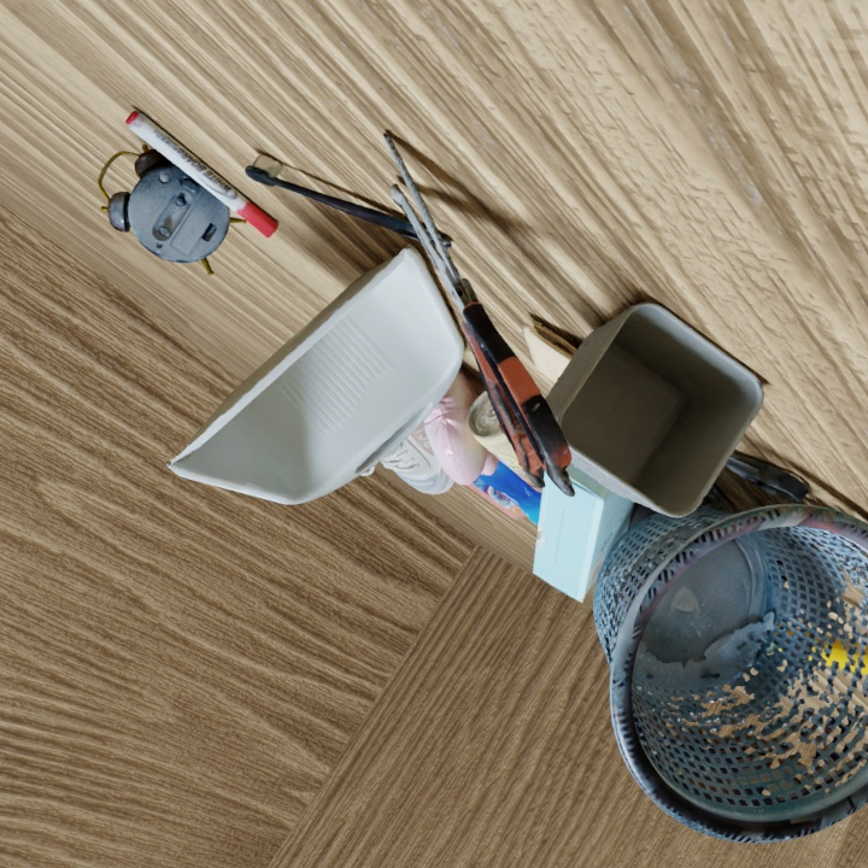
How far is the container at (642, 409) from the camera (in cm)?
63.4
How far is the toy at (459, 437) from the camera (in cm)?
107.3
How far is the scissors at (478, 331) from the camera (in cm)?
60.1
